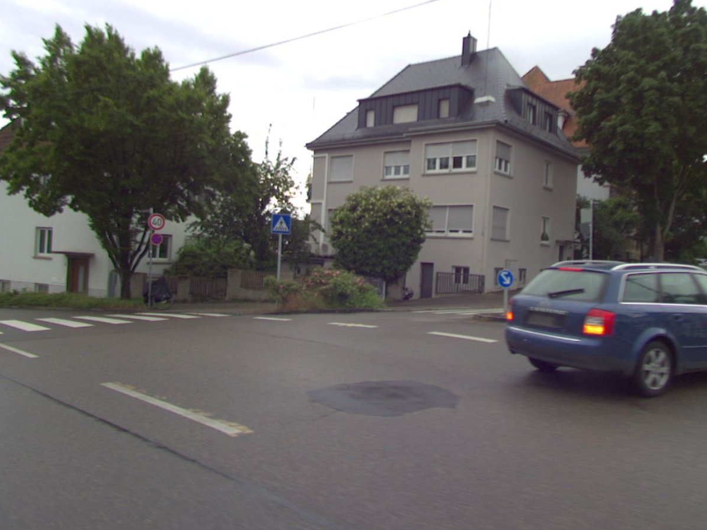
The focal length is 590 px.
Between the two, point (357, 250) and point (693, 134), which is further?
point (693, 134)

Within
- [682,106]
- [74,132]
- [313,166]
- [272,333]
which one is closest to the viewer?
[272,333]

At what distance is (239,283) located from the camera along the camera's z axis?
26.8m

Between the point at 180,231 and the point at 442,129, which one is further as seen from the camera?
the point at 180,231

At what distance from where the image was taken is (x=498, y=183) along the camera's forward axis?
27.5 meters

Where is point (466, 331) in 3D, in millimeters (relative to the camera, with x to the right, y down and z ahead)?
(2217, 1269, 11550)

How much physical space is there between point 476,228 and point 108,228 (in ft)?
51.6

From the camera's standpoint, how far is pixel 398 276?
2568 centimetres

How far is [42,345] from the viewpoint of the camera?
10820mm

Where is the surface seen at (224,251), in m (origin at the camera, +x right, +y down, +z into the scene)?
(-6.92, -0.69, 31.84)

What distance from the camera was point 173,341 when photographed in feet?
35.6

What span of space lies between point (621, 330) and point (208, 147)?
66.4 feet

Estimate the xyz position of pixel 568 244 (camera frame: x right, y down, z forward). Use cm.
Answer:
(1249, -117, 3406)

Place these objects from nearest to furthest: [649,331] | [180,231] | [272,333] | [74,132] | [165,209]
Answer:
[649,331] → [272,333] → [74,132] → [165,209] → [180,231]

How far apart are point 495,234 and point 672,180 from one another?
29.9 ft

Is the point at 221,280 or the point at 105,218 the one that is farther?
the point at 221,280

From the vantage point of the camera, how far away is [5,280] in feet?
104

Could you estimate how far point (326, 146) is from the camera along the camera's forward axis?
34751 millimetres

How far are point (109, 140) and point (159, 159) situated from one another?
2.32 metres

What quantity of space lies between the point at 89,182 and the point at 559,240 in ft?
79.0

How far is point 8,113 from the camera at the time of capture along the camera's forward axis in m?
21.8

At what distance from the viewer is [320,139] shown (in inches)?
1401

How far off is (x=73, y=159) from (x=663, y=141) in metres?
24.4
